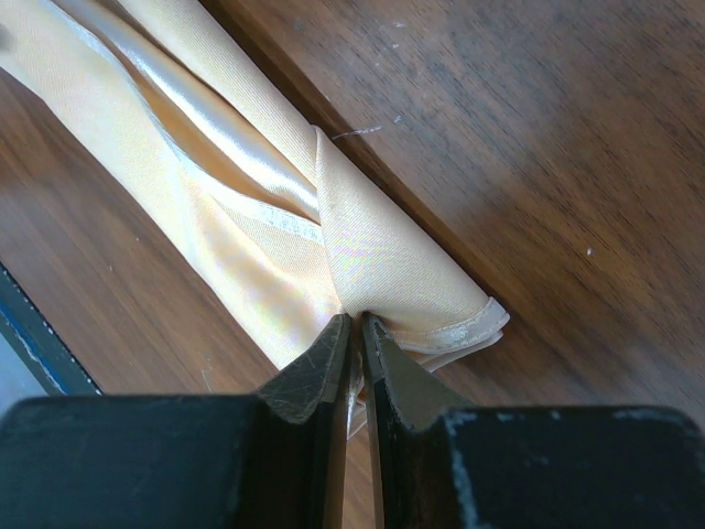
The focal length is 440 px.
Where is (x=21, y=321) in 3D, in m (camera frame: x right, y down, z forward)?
(-0.309, 0.045, 0.389)

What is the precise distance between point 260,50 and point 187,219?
2.81 inches

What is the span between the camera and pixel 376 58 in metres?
0.119

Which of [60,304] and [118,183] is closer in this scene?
[118,183]

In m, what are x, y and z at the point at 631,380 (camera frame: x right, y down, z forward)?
(0.073, 0.030, 0.116)

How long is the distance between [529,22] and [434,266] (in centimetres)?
6.4

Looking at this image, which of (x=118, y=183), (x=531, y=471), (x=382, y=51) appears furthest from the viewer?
(x=118, y=183)

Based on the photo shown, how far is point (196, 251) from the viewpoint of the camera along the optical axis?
0.575 feet

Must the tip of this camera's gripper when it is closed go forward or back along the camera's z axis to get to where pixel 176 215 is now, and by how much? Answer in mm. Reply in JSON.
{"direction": "forward", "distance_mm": 29}

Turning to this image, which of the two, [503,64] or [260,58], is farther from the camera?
[260,58]

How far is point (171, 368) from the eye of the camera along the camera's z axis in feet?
0.881

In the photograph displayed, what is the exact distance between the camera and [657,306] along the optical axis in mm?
105

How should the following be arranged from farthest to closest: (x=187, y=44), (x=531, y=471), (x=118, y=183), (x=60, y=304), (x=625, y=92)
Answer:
1. (x=60, y=304)
2. (x=118, y=183)
3. (x=187, y=44)
4. (x=625, y=92)
5. (x=531, y=471)

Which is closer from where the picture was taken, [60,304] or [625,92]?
[625,92]

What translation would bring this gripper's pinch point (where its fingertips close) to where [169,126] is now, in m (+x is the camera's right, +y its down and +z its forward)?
(-0.066, -0.068, 0.000)

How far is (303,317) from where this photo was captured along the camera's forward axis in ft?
0.520

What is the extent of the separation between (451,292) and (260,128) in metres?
0.078

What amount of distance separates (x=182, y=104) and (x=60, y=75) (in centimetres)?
9.0

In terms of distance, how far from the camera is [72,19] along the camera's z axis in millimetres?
164

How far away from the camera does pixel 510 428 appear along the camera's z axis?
1.28 inches

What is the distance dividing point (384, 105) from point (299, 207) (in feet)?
0.135

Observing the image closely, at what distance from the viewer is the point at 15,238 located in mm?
324

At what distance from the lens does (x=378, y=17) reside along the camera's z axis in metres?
0.114

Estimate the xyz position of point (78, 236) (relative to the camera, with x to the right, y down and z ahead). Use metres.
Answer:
(-0.174, -0.022, 0.265)

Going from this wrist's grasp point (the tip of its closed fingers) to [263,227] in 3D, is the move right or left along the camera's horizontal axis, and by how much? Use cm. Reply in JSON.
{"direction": "left", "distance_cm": 3.2}

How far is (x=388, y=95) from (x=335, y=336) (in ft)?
0.226

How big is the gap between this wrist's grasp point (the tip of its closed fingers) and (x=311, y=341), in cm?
2.1
